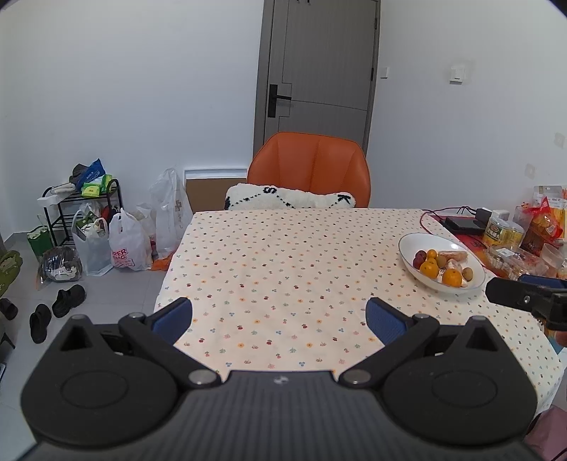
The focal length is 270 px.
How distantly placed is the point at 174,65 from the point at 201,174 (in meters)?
0.801

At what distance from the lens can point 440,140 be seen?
1.160 m

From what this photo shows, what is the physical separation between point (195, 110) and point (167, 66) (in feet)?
1.249

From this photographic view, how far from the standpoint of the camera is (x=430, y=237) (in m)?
0.545

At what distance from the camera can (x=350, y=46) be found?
150.4 cm

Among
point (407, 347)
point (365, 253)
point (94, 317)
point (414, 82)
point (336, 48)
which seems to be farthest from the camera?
point (336, 48)

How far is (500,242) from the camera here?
560 millimetres

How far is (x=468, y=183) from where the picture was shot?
1.017 m

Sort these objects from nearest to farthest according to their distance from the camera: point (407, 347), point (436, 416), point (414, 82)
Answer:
point (436, 416)
point (407, 347)
point (414, 82)

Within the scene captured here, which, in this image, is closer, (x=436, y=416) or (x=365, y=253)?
(x=436, y=416)

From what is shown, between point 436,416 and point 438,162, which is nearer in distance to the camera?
point 436,416

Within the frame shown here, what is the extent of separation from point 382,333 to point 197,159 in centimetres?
181.5

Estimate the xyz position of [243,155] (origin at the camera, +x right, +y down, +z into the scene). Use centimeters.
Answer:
(-25.2, -57.0, 178.7)

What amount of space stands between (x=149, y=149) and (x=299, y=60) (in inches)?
46.89

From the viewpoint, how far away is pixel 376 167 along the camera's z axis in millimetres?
1817

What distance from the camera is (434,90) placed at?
112.0 centimetres

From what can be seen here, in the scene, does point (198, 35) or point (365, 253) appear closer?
point (365, 253)

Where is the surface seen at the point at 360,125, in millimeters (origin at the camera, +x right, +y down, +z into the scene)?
(618, -857, 1829)

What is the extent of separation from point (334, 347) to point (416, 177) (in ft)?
4.595

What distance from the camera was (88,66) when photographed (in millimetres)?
1159

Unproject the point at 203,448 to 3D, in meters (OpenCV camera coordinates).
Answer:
(-0.014, 0.040, 0.036)

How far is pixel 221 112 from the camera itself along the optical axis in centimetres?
159.6

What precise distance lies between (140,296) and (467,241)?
155.2 centimetres
